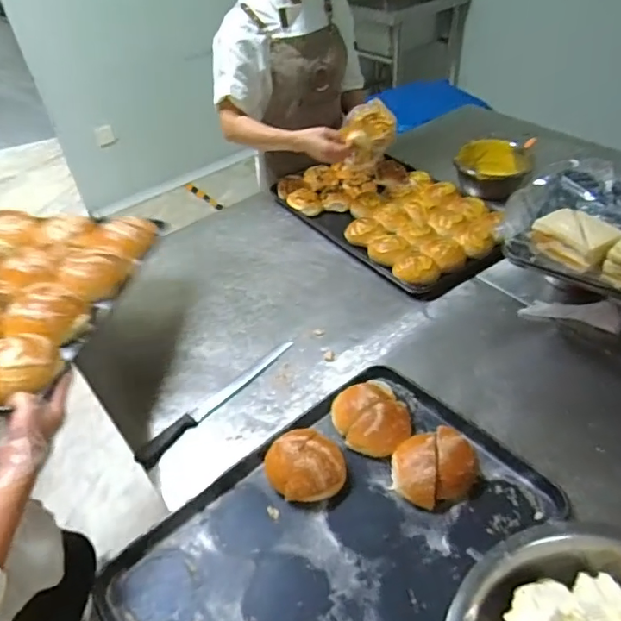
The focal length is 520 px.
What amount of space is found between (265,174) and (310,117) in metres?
0.248

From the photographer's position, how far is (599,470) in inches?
33.48

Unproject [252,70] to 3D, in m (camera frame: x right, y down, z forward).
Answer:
(-0.151, -0.623, 1.341)

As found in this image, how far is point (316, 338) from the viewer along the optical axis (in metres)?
1.082

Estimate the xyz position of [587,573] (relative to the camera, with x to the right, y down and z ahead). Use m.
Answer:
(0.350, 0.333, 0.654)

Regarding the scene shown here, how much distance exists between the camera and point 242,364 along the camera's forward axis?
3.434 feet

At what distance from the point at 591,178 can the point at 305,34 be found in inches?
30.74

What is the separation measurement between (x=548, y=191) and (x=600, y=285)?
0.912 feet

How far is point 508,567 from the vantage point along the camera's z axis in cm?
62.0

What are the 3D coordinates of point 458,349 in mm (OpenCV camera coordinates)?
(295, 78, 1031)

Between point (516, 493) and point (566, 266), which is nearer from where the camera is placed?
point (516, 493)

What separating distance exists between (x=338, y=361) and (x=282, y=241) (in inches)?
17.04

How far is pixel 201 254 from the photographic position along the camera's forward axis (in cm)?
129.8

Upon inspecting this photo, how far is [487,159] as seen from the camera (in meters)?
1.513

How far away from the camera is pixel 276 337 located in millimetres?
1091

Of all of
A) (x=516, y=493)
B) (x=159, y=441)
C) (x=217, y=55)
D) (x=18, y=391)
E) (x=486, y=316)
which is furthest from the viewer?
(x=217, y=55)

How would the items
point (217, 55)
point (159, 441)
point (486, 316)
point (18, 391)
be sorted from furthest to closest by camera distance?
point (217, 55) → point (486, 316) → point (159, 441) → point (18, 391)

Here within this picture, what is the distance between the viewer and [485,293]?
114.4 cm

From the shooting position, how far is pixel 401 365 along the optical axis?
1013 mm

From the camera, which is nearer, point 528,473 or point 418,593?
point 418,593

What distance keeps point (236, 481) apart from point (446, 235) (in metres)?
0.778

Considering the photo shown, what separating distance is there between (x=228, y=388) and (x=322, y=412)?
192 millimetres

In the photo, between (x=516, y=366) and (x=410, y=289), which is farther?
(x=410, y=289)
